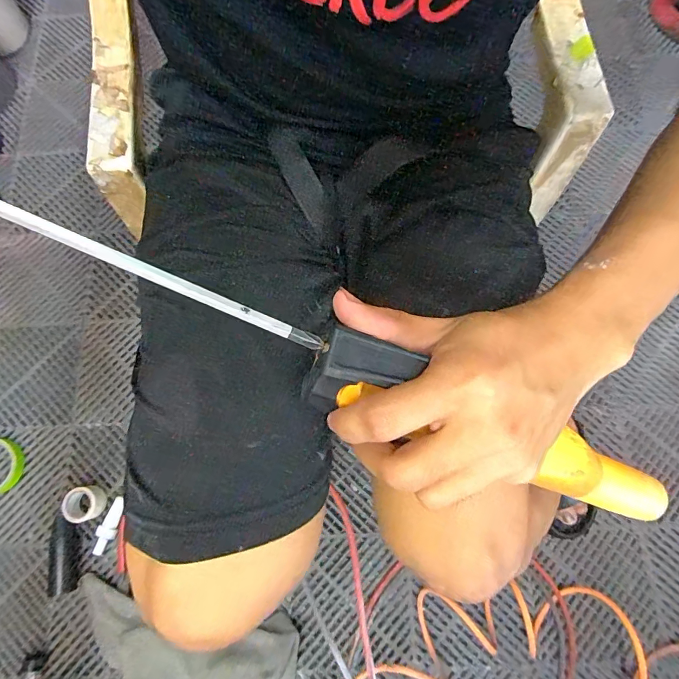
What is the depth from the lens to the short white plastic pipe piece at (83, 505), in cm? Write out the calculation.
Edge pixels: (60, 504), (107, 504)
Real span parallel to the image plane ≈ 8.0 cm
Span in the image = 107 − 60 = 47 px
Focal length ≈ 410 px
Depth = focal length × real span / span in the image = 410 × 8.0 / 47 = 69.8 cm
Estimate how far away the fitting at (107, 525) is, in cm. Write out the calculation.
Edge pixels: (123, 499), (91, 553)
Real span parallel to the image plane ≈ 10.6 cm
Span in the image = √((123 − 91)² + (553 − 499)²) = 63 px
Depth = focal length × real span / span in the image = 410 × 10.6 / 63 = 69.0 cm
